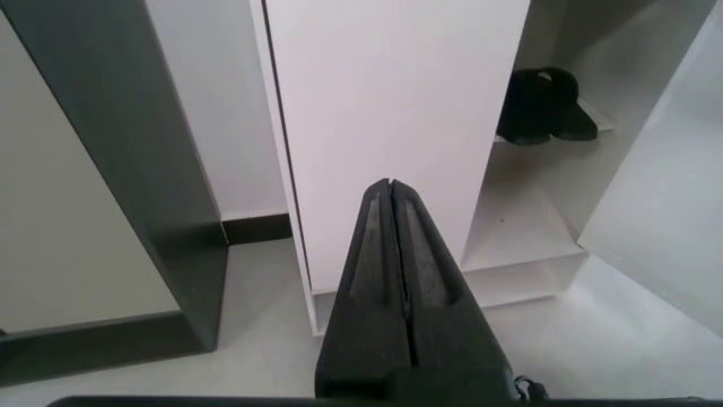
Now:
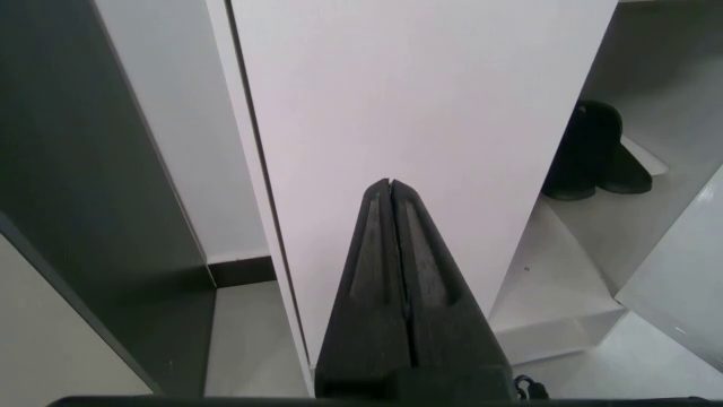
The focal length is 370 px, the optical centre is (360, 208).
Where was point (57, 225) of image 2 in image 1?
[115, 150]
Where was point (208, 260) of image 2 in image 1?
[222, 217]
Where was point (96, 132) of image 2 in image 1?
[139, 87]
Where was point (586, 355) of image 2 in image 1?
[557, 300]
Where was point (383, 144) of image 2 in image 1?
[366, 80]
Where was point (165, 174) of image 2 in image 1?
[188, 135]
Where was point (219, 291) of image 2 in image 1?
[231, 248]
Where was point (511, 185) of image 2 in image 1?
[470, 121]
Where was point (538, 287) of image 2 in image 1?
[510, 235]
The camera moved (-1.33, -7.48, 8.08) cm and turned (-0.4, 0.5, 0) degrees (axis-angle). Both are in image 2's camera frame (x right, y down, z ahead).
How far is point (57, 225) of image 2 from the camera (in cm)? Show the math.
Same point in image 1: (115, 150)
Lens distortion: small
Corrected for the turn = (115, 150) rotated by (0.4, -0.5, 0) degrees = (110, 147)
Shift in y = 147 - 225 = -78 px
Pixels from centre = 147 - 208 = -61 px
Depth = (focal length * move down - pixels from centre * move ahead) / shift = (370 * (-7.48) - (-61) * 8.08) / (-78) = (-2767.6 - (-492.88)) / (-78) = -2274.72 / (-78) = 29.2 cm
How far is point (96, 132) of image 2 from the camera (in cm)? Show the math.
Same point in image 1: (139, 87)
Lens distortion: small
Corrected for the turn = (139, 87) rotated by (0.4, -0.5, 0) degrees = (134, 83)
Shift in y = 83 - 132 = -49 px
Pixels from centre = 83 - 208 = -125 px
Depth = (focal length * move down - pixels from centre * move ahead) / shift = (370 * (-7.48) - (-125) * 8.08) / (-49) = (-2767.6 - (-1010)) / (-49) = -1757.6 / (-49) = 35.9 cm
